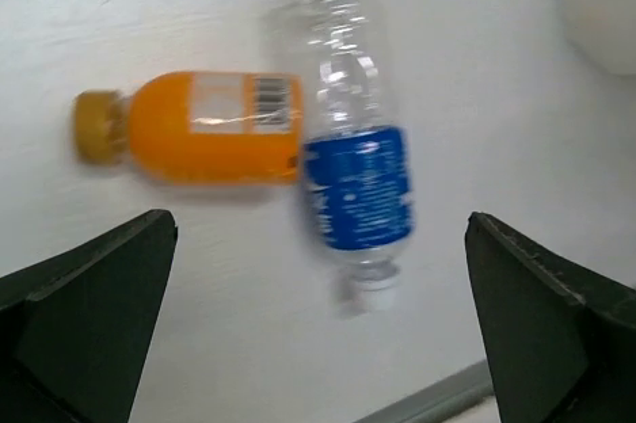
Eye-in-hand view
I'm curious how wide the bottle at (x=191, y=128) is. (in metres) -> 0.06
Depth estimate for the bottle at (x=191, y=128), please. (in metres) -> 0.27
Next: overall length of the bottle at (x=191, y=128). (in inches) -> 5
